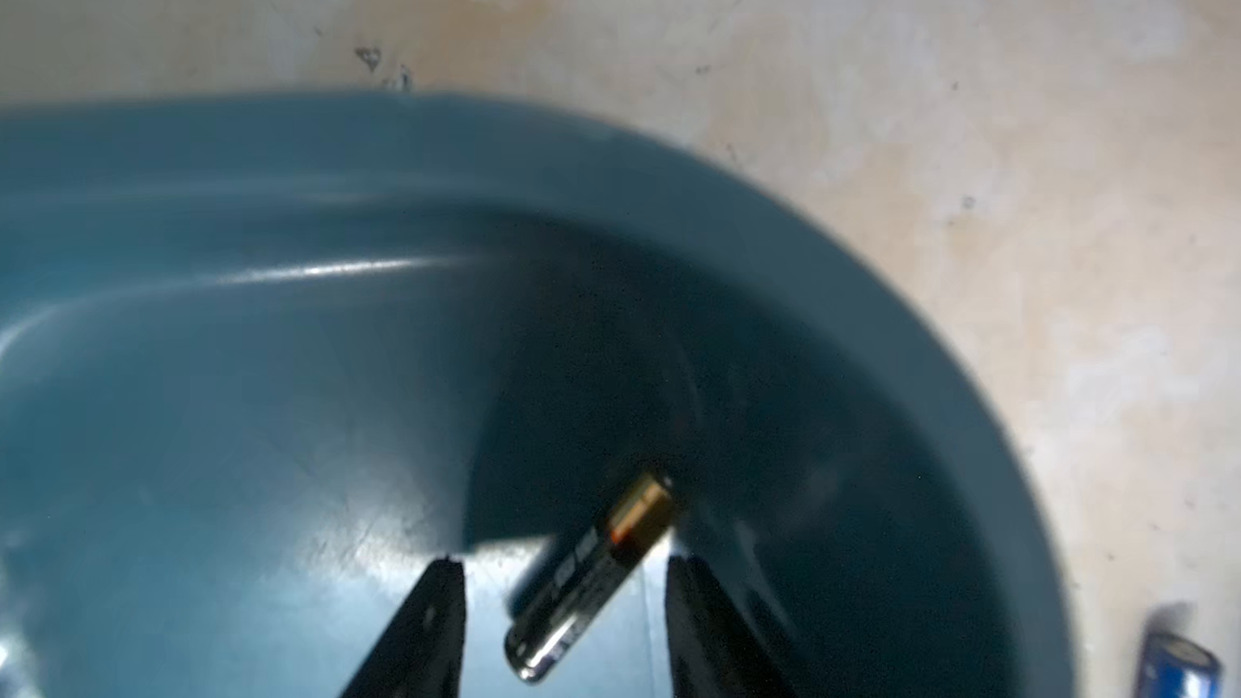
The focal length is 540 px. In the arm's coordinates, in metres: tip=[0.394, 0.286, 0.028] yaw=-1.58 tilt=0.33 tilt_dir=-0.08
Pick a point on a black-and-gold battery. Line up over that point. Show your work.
Black-and-gold battery: at (604, 556)
Spot straight below the gripper: (542, 549)
Error right in the picture ≈ 0.012 m
Error up in the picture ≈ 0.000 m
Picture right, in the arm's axes = (cos(yaw), sin(yaw)) = (cos(-1.58), sin(-1.58)) = (-0.009, -1.000)
Picture up, in the arm's axes = (-sin(yaw), cos(yaw)) = (1.000, -0.009)
Move = error right × picture right + error up × picture up = 0.012 × (-0.009, -1.000) + 0.000 × (1.000, -0.009) = (0.000, -0.012) m
Target = tip + move = (0.394, 0.286) + (0.000, -0.012) = (0.394, 0.274) m
Distance to move = √(0.000² + (-0.012)²) = 0.012 m
Already lined up (within 0.02 m)? 0.012 < 0.02, so yes
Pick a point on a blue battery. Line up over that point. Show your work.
Blue battery: at (1181, 670)
Spot straight below the gripper: (542, 549)
Error right in the picture ≈ 0.131 m
Error up in the picture ≈ -0.026 m
Picture right, in the arm's axes = (cos(yaw), sin(yaw)) = (cos(-1.58), sin(-1.58)) = (-0.009, -1.000)
Picture up, in the arm's axes = (-sin(yaw), cos(yaw)) = (1.000, -0.009)
Move = error right × picture right + error up × picture up = 0.131 × (-0.009, -1.000) + (-0.026) × (1.000, -0.009) = (-0.027, -0.131) m
Target = tip + move = (0.394, 0.286) + (-0.027, -0.131) = (0.367, 0.155) m
Distance to move = √((-0.027)² + (-0.131)²) = 0.134 m
Already lined up (within 0.02 m)? 0.134 ≥ 0.02, so no
